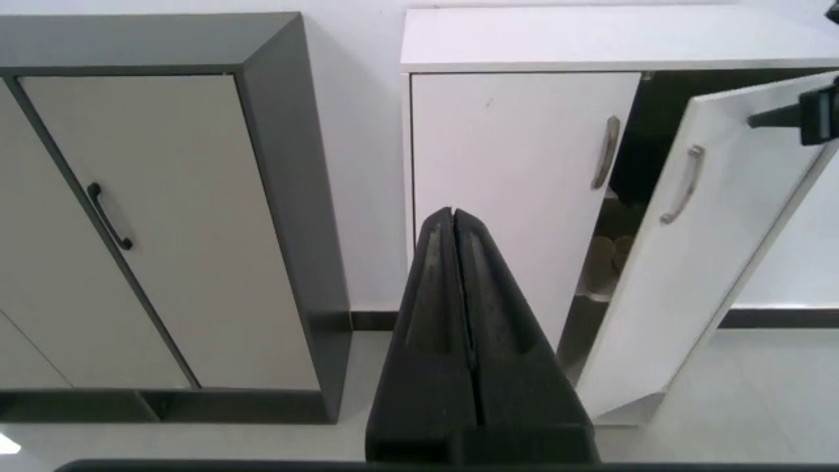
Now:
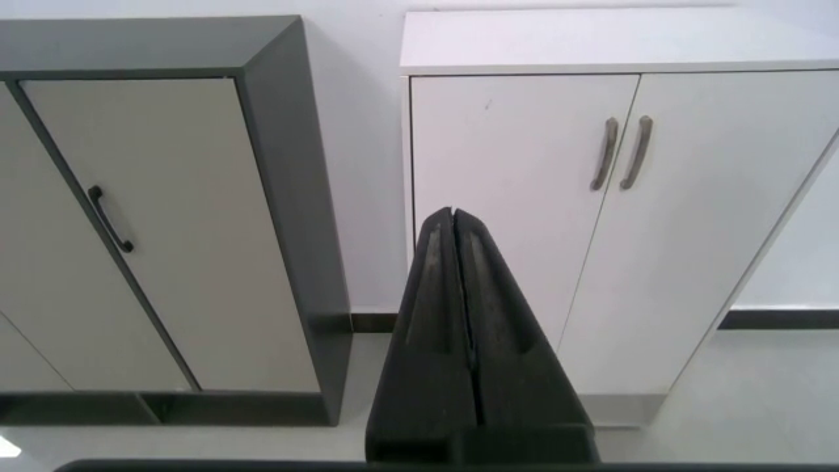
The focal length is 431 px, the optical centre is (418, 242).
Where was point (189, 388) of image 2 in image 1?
[189, 386]
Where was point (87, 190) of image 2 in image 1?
[86, 188]
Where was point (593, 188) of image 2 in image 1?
[593, 186]
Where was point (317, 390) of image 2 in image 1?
[317, 387]
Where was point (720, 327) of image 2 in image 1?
[719, 325]
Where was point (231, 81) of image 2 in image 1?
[230, 78]
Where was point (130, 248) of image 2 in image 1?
[129, 246]
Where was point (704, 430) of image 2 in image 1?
[703, 429]
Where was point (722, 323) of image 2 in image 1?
[722, 322]
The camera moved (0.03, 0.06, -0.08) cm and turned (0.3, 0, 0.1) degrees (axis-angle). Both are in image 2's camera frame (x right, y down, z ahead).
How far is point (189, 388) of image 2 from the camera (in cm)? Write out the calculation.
In image 1: (189, 386)
Lens distortion: small
With the camera's turn undone = (189, 386) rotated by (-0.3, 0, -0.1) degrees = (189, 389)
Shift in y = 389 − 388 = 1 px, too small to triangulate
Depth by eye ≈ 90.4 cm
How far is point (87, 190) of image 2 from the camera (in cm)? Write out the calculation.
In image 1: (86, 188)
Lens distortion: small
With the camera's turn undone = (86, 188) rotated by (-0.3, 0, -0.1) degrees = (86, 191)
Shift in x = 86 − 87 = -1 px, too small to triangulate
Depth by eye ≈ 59.4 cm
